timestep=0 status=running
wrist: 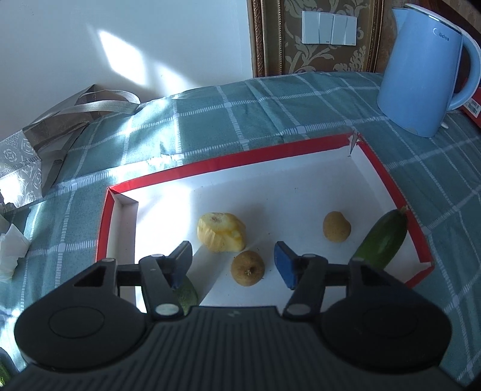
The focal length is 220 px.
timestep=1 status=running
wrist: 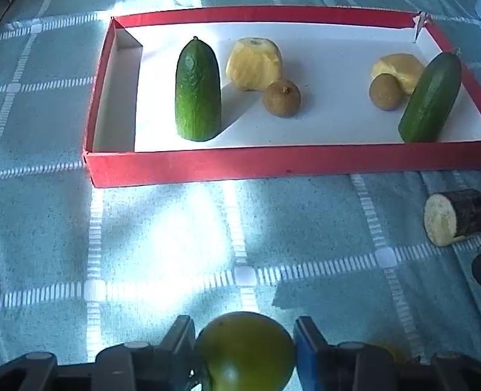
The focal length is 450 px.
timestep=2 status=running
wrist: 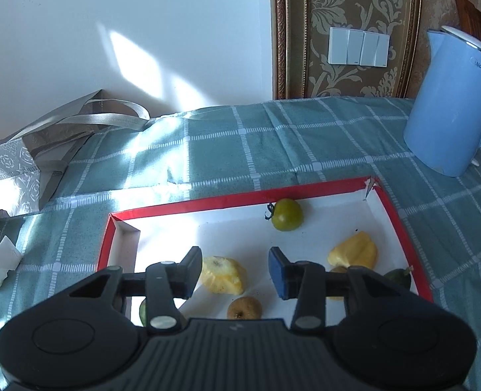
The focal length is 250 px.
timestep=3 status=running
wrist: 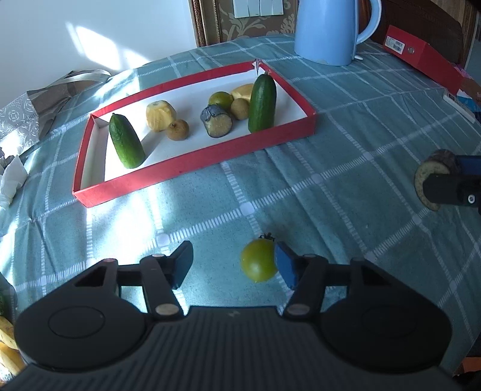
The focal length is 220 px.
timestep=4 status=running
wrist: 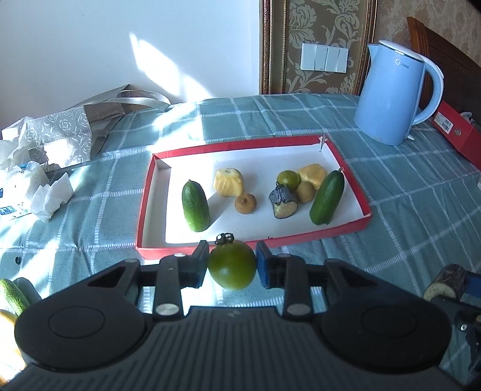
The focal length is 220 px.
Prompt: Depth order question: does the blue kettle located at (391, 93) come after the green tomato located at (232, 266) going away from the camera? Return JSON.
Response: {"value": true}

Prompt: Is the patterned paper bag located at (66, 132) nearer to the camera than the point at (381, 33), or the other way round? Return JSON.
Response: {"value": "patterned paper bag located at (66, 132)"}

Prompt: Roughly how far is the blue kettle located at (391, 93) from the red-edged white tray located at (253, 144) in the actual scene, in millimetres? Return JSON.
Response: {"value_mm": 335}

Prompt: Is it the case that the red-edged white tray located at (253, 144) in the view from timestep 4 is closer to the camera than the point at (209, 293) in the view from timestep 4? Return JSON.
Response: {"value": false}

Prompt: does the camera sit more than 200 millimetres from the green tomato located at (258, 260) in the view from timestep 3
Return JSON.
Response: {"value": false}

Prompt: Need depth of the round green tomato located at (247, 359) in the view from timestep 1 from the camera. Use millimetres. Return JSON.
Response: {"value_mm": 129}

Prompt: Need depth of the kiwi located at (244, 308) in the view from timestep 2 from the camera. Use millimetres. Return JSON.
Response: {"value_mm": 189}

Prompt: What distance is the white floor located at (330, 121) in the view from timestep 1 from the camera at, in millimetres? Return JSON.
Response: {"value_mm": 343}

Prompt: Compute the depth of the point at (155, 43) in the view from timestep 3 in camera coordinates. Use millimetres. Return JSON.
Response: {"value_mm": 587}

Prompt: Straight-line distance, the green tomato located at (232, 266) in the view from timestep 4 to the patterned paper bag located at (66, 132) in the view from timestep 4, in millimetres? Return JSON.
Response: {"value_mm": 467}

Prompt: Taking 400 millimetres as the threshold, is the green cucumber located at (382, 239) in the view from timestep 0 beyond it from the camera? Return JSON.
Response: {"value": false}

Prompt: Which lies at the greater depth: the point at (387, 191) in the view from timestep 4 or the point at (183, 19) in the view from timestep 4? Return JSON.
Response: {"value": "point at (183, 19) in the view from timestep 4"}

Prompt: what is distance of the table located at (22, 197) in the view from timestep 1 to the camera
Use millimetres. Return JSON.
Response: {"value_mm": 286}

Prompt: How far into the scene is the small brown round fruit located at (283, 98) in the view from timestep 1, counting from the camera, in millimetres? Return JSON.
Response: {"value_mm": 324}

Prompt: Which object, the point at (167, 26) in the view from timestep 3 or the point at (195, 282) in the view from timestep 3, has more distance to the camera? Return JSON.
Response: {"value": "point at (167, 26) in the view from timestep 3"}

